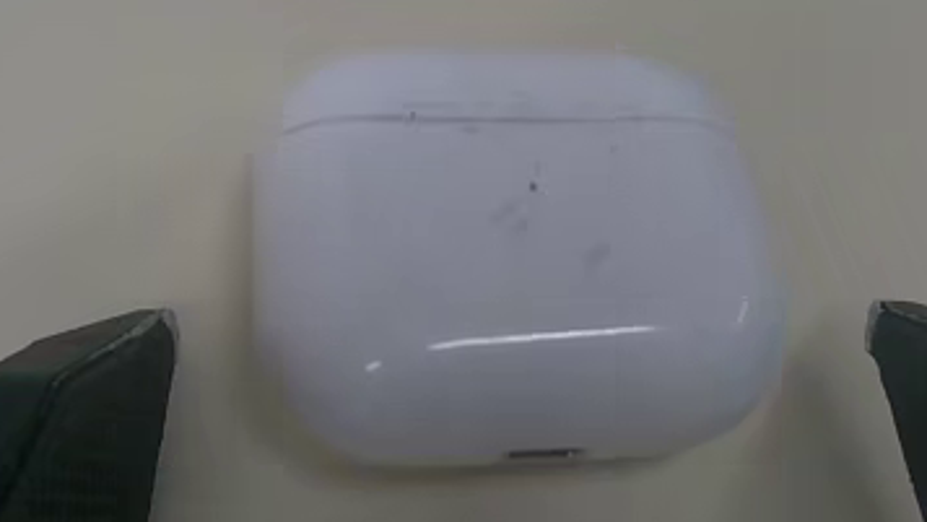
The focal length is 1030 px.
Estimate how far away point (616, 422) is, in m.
0.09
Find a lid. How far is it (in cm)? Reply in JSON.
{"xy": [411, 87], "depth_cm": 9.9}
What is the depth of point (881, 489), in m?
0.10
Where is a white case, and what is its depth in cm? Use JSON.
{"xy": [515, 255], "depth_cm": 9.0}
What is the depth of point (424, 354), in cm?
8.6
